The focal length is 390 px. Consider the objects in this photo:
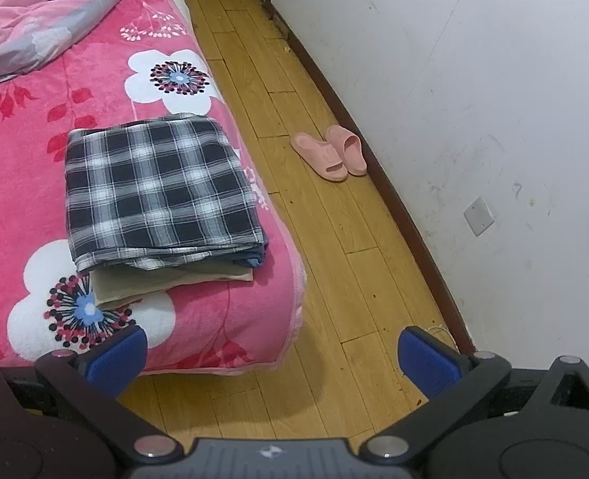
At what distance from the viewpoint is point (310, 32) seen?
160.7cm

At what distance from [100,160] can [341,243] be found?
88.6 cm

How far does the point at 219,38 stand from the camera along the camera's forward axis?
5.641 feet

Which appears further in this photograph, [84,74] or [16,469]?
[84,74]

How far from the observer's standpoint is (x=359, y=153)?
141.6cm

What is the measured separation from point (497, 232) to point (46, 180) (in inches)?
41.17

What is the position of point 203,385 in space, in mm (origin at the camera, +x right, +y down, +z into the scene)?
(-226, 369, 926)

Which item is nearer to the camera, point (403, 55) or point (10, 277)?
point (10, 277)

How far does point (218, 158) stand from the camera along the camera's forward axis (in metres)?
0.525

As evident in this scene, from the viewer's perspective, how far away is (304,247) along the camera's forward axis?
121.1 cm

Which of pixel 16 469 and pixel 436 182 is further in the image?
pixel 436 182

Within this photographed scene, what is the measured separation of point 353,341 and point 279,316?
57.1cm

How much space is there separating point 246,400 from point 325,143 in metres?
0.942

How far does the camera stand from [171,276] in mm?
491

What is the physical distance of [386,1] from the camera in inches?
44.17

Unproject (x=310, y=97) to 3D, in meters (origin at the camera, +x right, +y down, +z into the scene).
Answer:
(0.073, -0.605, 1.607)

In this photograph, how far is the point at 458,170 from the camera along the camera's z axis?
3.456 ft

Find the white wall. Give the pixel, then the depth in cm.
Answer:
[503, 71], 81.9 cm
